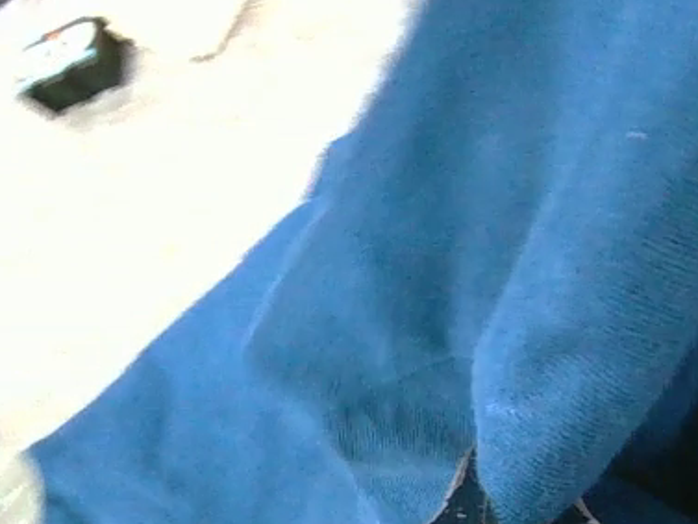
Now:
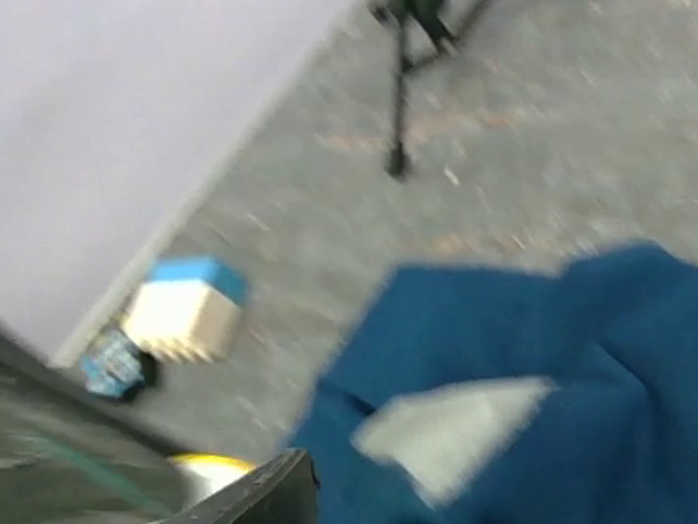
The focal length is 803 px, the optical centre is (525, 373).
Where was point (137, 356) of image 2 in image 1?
[95, 26]
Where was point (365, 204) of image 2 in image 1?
out of view
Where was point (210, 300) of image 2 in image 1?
out of view
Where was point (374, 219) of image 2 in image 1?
out of view
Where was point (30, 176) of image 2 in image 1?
out of view
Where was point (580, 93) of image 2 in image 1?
out of view
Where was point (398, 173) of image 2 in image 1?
out of view
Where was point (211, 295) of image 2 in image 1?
out of view
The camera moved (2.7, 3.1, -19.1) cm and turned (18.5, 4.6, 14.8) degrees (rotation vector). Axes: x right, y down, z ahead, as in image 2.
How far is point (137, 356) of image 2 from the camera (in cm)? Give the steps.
Same point in image 1: (95, 26)
Lens distortion: small
Corrected for the turn = (95, 26) rotated by (-18.5, -4.6, -14.8) degrees = (-4, 417)
Disparity in x = -4 - 137 = -141 px
Pixels from centre = -4 - 525 = -529 px
Depth = (focal length × move right - pixels from centre × move ahead) / disparity = (803 × 2.7 - (-529) × (-19.1)) / (-141) = (2168.1 - 10103.9) / (-141) = -7935.8 / (-141) = 56.3 cm
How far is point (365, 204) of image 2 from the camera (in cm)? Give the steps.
Same point in image 1: out of view, so can't triangulate
Estimated depth ≈ 55.0 cm
